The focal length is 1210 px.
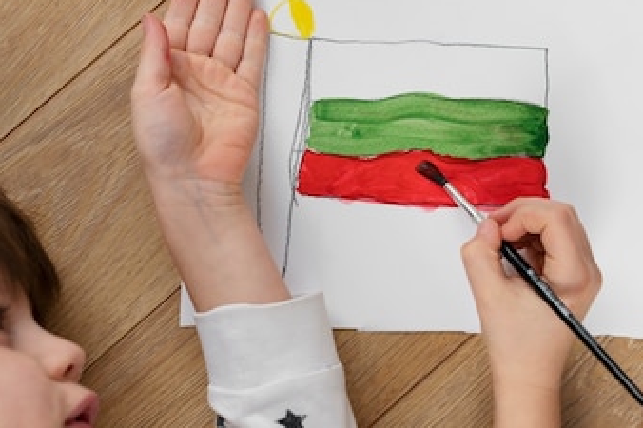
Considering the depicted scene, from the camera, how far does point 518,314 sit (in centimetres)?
87

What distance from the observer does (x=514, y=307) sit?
87 cm

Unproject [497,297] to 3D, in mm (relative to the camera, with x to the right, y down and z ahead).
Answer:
(127, 60, 871)

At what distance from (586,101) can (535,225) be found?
0.13 metres

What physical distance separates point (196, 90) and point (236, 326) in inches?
7.3

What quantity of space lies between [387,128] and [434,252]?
0.33 ft

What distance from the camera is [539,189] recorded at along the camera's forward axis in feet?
3.03

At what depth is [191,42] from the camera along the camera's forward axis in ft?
3.05

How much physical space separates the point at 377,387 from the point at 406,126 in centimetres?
20

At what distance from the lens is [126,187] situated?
951 millimetres

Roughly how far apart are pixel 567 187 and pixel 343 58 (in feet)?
0.66

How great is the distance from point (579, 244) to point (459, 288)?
11 centimetres

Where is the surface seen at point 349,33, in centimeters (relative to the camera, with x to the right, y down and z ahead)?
(2, -14, 94)

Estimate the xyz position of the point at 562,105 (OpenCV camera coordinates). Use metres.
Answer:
(0.19, -0.08, 0.93)

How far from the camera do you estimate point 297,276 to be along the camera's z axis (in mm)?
930

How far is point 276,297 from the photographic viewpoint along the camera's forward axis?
2.93 ft

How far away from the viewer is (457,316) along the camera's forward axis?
3.04ft

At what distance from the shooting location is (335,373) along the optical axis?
880 millimetres
